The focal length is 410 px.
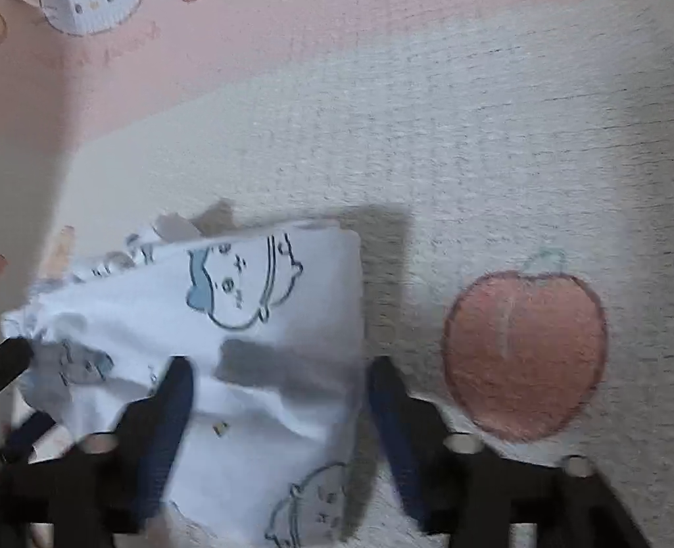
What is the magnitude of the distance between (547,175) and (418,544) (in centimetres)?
15.3

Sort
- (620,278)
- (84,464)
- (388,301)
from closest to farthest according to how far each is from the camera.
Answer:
(84,464), (620,278), (388,301)

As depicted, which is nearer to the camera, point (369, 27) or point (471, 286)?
point (471, 286)

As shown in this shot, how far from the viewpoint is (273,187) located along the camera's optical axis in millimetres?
226

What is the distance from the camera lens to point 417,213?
0.175 metres

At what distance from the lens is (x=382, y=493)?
0.481 feet

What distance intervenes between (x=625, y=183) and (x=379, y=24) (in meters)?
0.170

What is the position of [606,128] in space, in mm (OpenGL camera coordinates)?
(115, 57, -132)

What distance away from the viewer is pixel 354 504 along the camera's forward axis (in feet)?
0.496

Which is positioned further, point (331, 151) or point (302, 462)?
point (331, 151)

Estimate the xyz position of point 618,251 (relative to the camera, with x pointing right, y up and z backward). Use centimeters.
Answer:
(10.7, 0.6, -12.4)

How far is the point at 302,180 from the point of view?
21.5 cm

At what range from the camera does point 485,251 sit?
15.4 centimetres

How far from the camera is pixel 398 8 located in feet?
0.676

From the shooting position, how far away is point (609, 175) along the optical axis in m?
0.130

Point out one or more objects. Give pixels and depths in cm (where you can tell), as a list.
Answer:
- small folded garment (258, 362)
- waffle-weave blanket (514, 145): 15.5 cm
- printed peach (525, 351): 13.6 cm

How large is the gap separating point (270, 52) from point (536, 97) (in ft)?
0.648

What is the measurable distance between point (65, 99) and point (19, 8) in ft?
0.564
